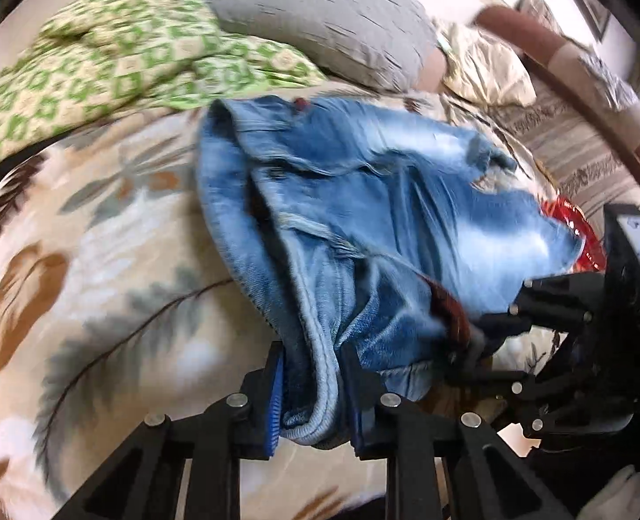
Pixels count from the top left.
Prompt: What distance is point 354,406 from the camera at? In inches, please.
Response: Depth: 2.9 in.

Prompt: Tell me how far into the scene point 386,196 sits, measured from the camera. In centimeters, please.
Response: The camera is 22.5 cm from point 386,196.

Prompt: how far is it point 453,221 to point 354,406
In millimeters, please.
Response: The distance is about 213 mm.

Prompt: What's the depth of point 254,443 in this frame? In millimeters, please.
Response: It's about 57 mm away.

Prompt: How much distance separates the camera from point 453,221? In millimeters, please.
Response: Roughly 232 mm from the viewpoint.

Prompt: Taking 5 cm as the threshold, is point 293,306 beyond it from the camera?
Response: Yes

